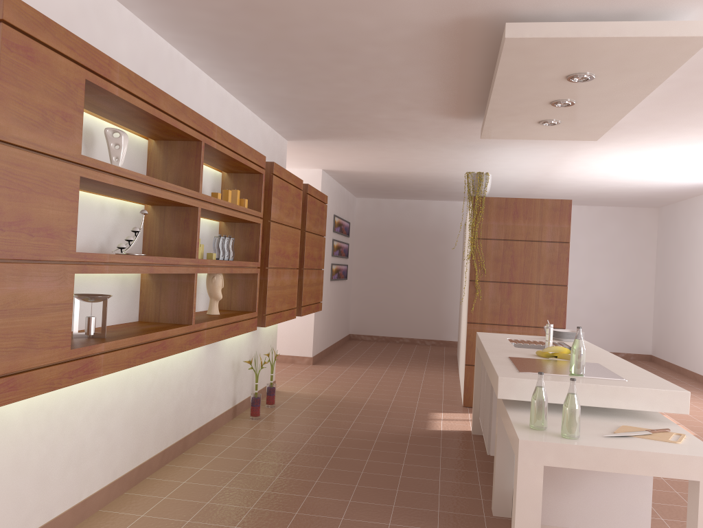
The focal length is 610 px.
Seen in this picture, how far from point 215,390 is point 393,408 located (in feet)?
5.90

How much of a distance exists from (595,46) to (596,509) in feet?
6.95

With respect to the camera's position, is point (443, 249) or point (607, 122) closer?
point (607, 122)

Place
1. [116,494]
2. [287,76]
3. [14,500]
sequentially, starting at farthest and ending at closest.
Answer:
1. [287,76]
2. [116,494]
3. [14,500]

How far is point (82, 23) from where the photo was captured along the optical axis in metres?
2.70

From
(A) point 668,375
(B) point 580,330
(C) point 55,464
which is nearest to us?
(C) point 55,464

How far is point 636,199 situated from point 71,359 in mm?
8784

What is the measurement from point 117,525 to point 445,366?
5.90m

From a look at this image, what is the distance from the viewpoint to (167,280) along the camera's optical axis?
10.4ft

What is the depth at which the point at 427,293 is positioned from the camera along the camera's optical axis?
10.5m

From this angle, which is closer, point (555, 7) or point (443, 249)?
point (555, 7)

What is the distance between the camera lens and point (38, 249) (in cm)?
193

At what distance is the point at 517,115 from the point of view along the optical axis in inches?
164

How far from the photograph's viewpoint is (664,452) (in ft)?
7.37

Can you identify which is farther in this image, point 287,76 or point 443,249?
point 443,249

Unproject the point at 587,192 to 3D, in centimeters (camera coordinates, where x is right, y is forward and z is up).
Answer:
(332, 857, 101)

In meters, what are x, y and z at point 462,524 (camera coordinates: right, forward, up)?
(0.56, 3.07, -1.31)

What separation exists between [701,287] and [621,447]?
6.92 m

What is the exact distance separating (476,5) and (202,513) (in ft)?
9.11

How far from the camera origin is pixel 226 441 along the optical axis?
429 centimetres

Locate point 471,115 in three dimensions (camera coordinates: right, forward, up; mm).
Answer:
(943, 4764, 1158)

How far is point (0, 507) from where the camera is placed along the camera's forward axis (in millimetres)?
2339

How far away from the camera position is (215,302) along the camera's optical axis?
12.4 ft
